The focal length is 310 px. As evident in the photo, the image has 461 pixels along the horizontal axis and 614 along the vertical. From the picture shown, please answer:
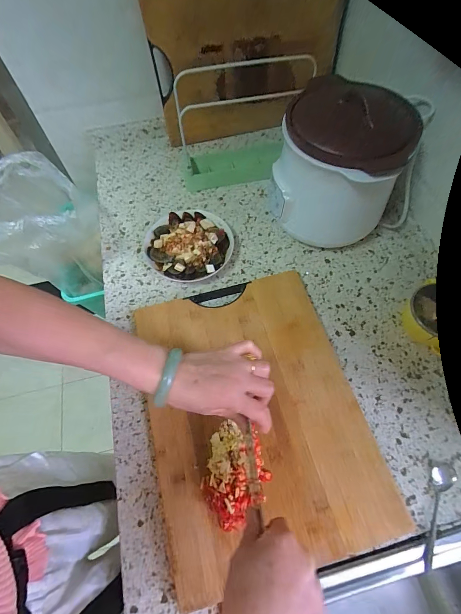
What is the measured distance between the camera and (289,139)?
0.441 m

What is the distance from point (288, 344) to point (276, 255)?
0.646 ft

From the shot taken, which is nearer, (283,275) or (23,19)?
(283,275)

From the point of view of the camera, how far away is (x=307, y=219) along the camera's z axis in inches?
20.86

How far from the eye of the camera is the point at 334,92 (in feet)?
1.673

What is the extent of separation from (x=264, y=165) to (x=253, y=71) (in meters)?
0.170

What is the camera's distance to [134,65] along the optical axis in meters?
0.682

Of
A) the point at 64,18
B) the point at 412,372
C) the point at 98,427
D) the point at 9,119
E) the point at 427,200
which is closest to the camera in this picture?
the point at 412,372

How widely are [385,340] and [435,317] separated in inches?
3.10

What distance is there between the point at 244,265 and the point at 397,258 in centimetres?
29.2

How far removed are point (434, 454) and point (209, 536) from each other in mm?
324

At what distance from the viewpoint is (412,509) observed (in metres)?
0.397

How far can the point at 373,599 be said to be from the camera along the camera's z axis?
1.689 ft

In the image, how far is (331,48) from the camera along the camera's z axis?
2.407 ft

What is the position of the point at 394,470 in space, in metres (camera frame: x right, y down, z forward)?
(0.225, 0.225, 0.420)

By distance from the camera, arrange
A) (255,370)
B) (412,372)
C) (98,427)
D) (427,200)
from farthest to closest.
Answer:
(98,427) → (427,200) → (412,372) → (255,370)

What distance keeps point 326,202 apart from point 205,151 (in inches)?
14.69

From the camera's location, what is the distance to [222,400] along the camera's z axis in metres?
0.321

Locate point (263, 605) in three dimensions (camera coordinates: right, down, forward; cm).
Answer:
(2.4, 21.3, 21.9)

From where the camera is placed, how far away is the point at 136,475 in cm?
42.5

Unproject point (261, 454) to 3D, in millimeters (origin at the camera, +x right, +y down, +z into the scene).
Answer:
(41, 198, 410)

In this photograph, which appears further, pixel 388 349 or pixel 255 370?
pixel 388 349

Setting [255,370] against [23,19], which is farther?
[23,19]
